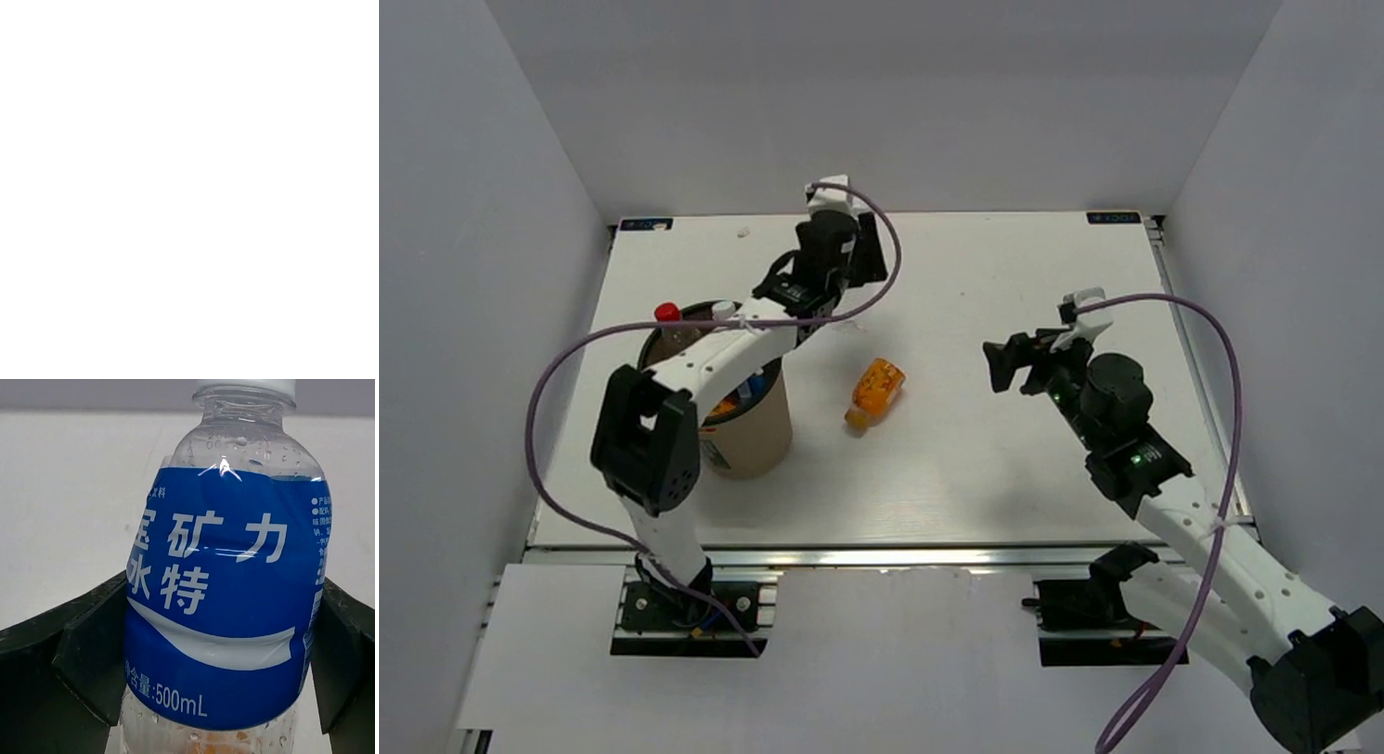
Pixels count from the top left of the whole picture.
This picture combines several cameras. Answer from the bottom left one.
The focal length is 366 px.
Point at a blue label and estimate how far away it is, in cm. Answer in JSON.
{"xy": [256, 628], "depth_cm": 9.2}
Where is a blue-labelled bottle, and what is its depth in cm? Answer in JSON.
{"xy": [229, 550], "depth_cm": 9.0}
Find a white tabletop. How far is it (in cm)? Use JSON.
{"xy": [38, 513], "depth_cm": 40.4}
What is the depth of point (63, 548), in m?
0.396
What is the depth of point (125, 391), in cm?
45.4
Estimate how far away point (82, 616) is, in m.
0.093
